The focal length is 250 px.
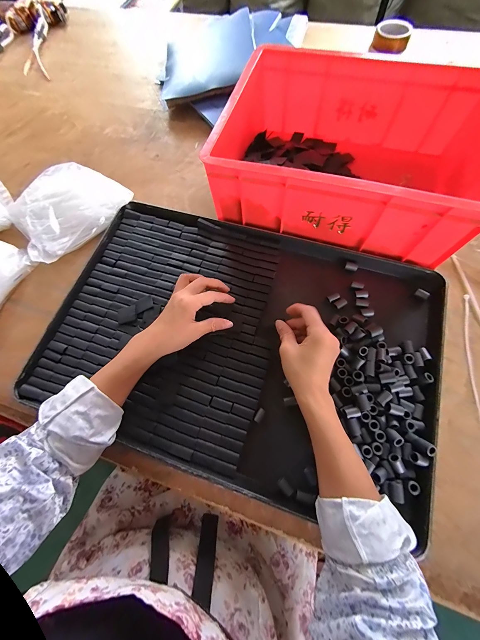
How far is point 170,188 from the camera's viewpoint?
0.540m

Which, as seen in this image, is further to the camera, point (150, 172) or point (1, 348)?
point (150, 172)

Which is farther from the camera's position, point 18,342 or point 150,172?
point 150,172

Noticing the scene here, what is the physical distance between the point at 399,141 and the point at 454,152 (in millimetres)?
98

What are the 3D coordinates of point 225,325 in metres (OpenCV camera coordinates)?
(-0.021, 0.008, 0.379)

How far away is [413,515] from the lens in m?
0.306

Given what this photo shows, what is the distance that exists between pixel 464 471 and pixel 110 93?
1082 mm

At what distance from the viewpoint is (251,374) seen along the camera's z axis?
377mm

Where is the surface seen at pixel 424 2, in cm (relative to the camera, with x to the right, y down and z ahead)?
(96.5, -166.5, 133.5)

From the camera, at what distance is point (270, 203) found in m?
0.407

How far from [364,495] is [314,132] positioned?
645 mm

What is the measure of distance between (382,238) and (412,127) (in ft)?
0.853

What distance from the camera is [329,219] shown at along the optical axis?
0.393 metres

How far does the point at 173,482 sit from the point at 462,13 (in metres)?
2.302

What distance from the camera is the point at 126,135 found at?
611 mm

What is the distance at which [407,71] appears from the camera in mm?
413

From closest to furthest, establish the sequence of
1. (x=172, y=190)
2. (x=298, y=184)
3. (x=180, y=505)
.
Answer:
(x=298, y=184)
(x=180, y=505)
(x=172, y=190)

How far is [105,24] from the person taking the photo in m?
0.824

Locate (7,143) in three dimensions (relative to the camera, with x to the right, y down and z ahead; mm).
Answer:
(-588, -446, 644)

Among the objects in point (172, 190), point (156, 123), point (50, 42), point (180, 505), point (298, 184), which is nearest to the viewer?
point (298, 184)

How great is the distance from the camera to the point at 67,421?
0.301 meters

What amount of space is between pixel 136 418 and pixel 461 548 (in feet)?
1.415

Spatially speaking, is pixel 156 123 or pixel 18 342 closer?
pixel 18 342
